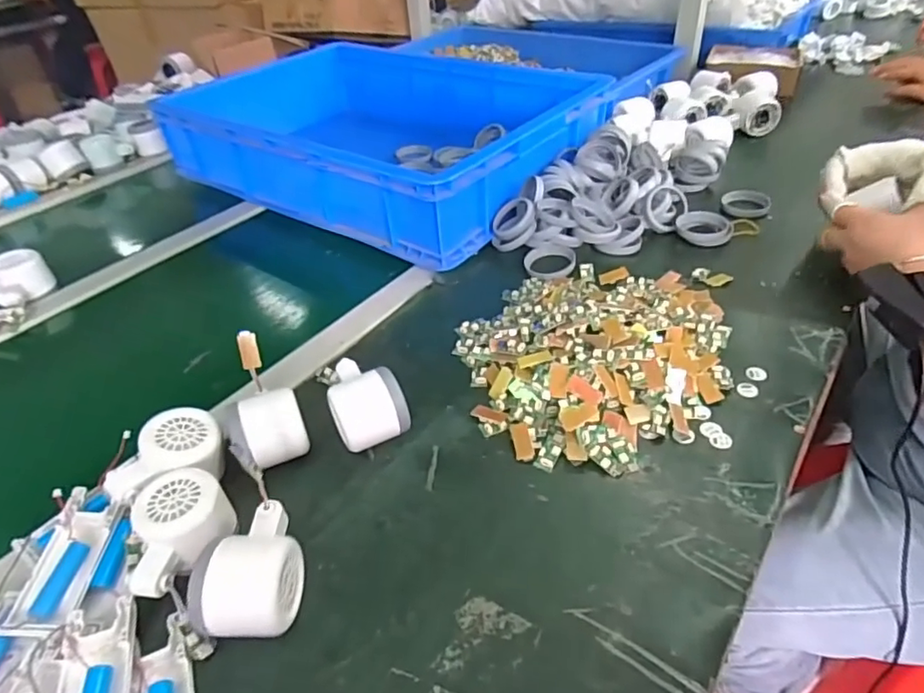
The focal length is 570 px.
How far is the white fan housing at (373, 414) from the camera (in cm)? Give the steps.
Edges: (356, 374), (382, 443)
Physical span ≈ 6.3 cm
Span in the image = sqrt((382 - 356)^2 + (443 - 374)^2) = 74 px
Distance from the camera = focal length * physical span / span in the image = 570 * 6.3 / 74 = 48.5 cm
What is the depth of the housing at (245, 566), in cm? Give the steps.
Edges: (269, 499), (269, 638)
Physical span ≈ 9.1 cm
Span in the image = 638 - 499 = 139 px
Distance from the camera = focal length * physical span / span in the image = 570 * 9.1 / 139 = 37.3 cm
